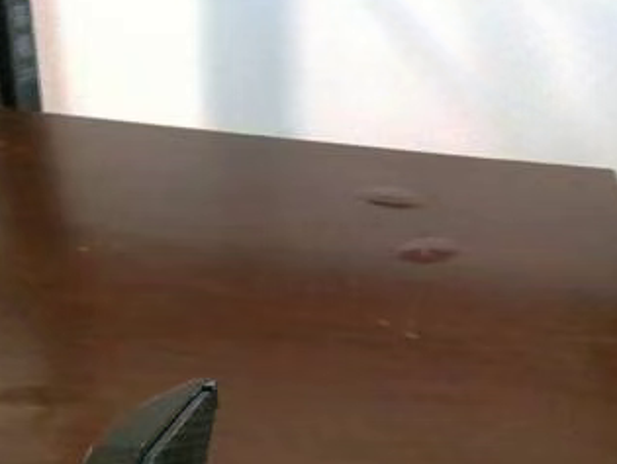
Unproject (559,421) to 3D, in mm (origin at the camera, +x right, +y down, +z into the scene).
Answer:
(104, 78, 314)

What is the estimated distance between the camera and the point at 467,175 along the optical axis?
0.59 meters

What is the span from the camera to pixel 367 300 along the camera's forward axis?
0.41 metres

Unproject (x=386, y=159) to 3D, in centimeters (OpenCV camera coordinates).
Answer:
(6.1, -5.6, 61.6)

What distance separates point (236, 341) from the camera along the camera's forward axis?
0.37 metres

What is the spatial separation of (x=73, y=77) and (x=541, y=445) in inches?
33.27

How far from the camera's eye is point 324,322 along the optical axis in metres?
0.39

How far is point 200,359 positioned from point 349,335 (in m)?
0.07

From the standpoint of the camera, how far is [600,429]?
12.16 inches

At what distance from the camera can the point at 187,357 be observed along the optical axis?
1.177ft

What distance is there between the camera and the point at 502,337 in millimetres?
378

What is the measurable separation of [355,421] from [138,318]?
0.13m

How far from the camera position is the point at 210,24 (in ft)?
3.15

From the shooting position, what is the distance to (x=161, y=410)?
0.317 feet

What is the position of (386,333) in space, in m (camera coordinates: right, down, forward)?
(0.038, 0.049, 0.379)

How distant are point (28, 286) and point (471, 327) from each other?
227mm

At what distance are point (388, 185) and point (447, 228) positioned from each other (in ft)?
0.26

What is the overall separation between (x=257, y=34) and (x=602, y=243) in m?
0.58
